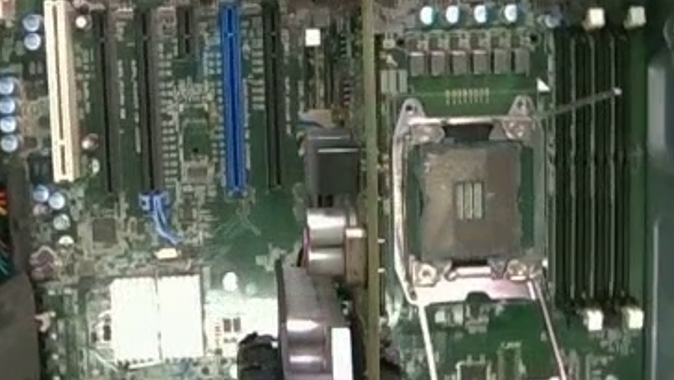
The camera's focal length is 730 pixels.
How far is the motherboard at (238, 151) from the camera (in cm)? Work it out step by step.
Physical size ≈ 31.5 cm
Endpoints: (6, 154), (641, 147)
Apparent size = sqrt((641 - 6)^2 + (154 - 147)^2) = 635 px
Distance from the camera = focal length * physical size / apparent size = 730 * 31.5 / 635 = 36.2 cm
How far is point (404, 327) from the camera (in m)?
0.37
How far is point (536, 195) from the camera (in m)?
0.36
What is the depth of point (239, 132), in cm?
35.2
